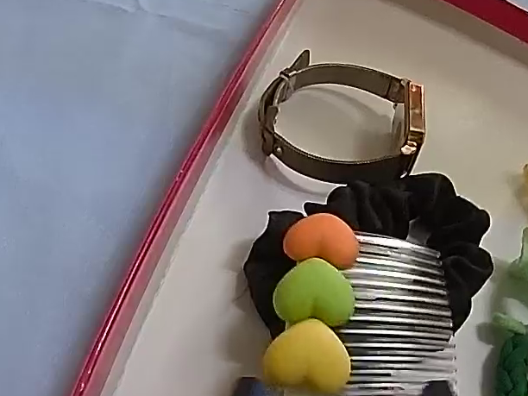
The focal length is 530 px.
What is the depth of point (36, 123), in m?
0.158
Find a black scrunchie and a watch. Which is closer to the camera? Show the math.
Black scrunchie: at (374, 208), depth: about 16.6 cm
Watch: at (407, 95), depth: about 19.3 cm
Compare the depths: 16.6 < 19.3
Closer: black scrunchie
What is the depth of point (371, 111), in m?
0.213
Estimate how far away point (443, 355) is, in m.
0.151
